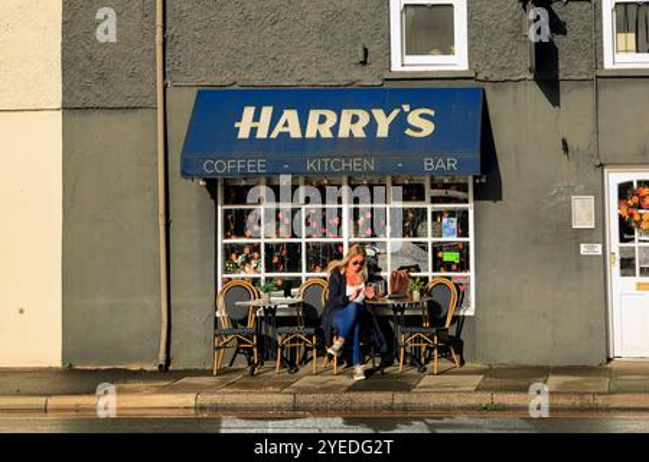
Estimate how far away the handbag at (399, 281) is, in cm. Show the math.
Edges: (399, 269), (399, 297)
Physical span ≈ 36.5 cm
Span in the image = 297 - 269 = 28 px
Focal length ≈ 1130 px
Distance = focal length × physical span / span in the image = 1130 × 36.5 / 28 = 1473.0 cm
